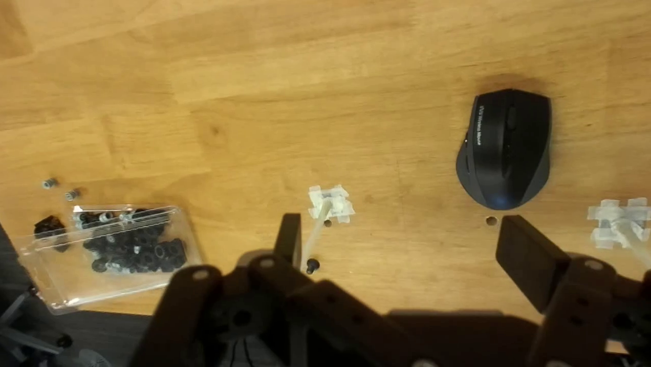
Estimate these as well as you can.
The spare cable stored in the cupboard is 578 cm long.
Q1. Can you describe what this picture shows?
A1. A wooden tabletop seen from above holds a black computer mouse, a clear plastic container of small dark parts, a few loose bits of hardware and pieces of whitish tape, with dark gripper parts at the bottom edge.

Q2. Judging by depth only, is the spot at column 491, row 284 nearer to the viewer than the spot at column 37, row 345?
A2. Yep.

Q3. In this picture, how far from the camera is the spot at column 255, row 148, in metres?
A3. 0.39 m.

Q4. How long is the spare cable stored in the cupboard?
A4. 578 cm

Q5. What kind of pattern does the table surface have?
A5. Wood grain in joined planks

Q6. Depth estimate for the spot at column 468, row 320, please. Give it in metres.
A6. 0.09 m.

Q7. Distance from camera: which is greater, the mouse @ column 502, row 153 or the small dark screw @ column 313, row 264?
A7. The small dark screw.

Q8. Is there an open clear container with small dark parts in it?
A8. Yes, at the lower left

